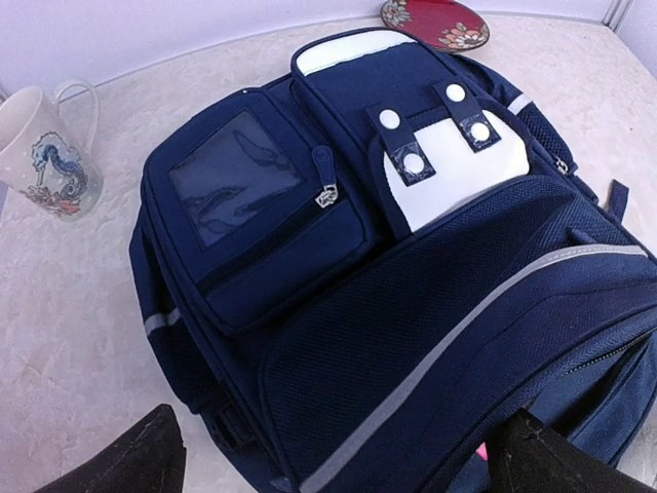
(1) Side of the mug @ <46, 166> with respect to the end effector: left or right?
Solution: Left.
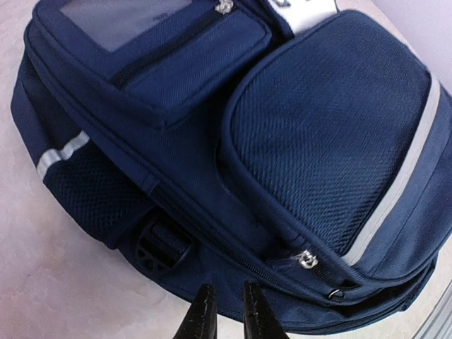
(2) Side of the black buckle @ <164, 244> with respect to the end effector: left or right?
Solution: Left.
